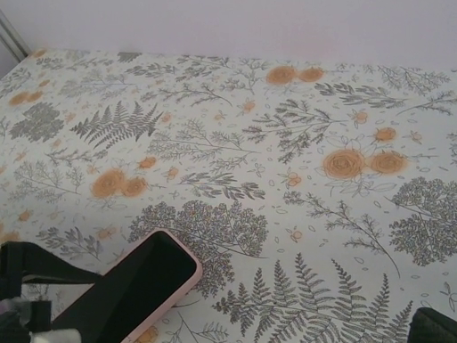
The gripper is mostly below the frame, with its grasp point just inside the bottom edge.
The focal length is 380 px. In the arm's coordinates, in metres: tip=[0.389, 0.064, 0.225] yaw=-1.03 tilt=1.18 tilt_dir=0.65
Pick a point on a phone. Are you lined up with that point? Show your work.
Phone: pixel (155, 273)
Where the gripper would land if lowered straight down: below the image
Offset right in the image ~ -0.121 m
Offset up in the image ~ 0.146 m
Image right, in the arm's axes = (cos(yaw), sin(yaw)) = (cos(-1.03), sin(-1.03)) = (0.515, -0.857)
Image up, in the arm's axes = (-sin(yaw), cos(yaw)) = (0.857, 0.515)
Move = offset right * image right + offset up * image up = -0.121 * (0.515, -0.857) + 0.146 * (0.857, 0.515) = (0.063, 0.179) m
Goal = tip + move = (0.389, 0.064) + (0.063, 0.179) = (0.452, 0.243) m
Length of the move = sqrt(0.063**2 + 0.179**2) = 0.190 m
Lined up (within 0.02 m)? 0.190 >= 0.02, so no
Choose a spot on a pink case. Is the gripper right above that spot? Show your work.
Pink case: pixel (182, 291)
Where the gripper would land if lowered straight down: below the image
Offset right in the image ~ -0.094 m
Offset up in the image ~ 0.127 m
Image right, in the arm's axes = (cos(yaw), sin(yaw)) = (cos(-1.03), sin(-1.03)) = (0.515, -0.857)
Image up, in the arm's axes = (-sin(yaw), cos(yaw)) = (0.857, 0.515)
Move = offset right * image right + offset up * image up = -0.094 * (0.515, -0.857) + 0.127 * (0.857, 0.515) = (0.060, 0.146) m
Goal = tip + move = (0.389, 0.064) + (0.060, 0.146) = (0.449, 0.210) m
Length of the move = sqrt(0.060**2 + 0.146**2) = 0.158 m
Lined up (within 0.02 m)? 0.158 >= 0.02, so no
